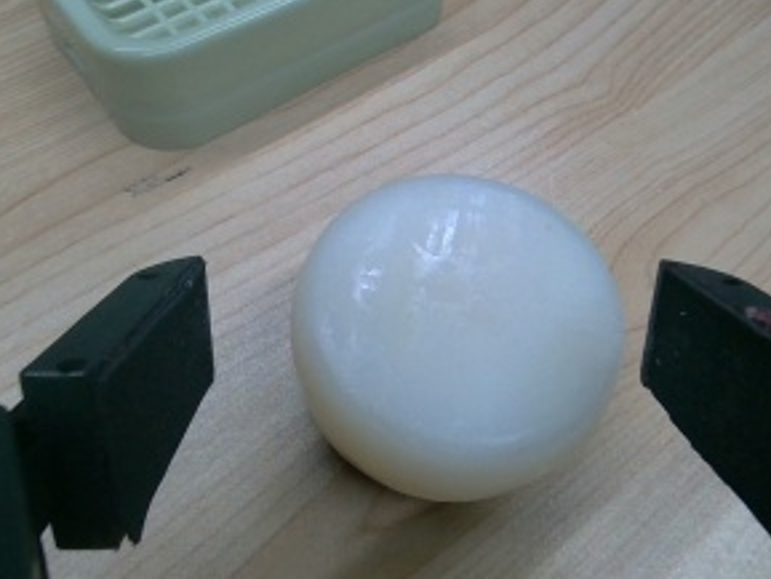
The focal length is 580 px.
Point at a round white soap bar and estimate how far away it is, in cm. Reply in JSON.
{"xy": [460, 308], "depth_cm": 10.9}
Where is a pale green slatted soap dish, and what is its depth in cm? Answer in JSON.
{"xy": [204, 25], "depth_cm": 15.3}
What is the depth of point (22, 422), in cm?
6.4
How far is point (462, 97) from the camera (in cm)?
18.8
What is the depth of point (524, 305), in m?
0.110
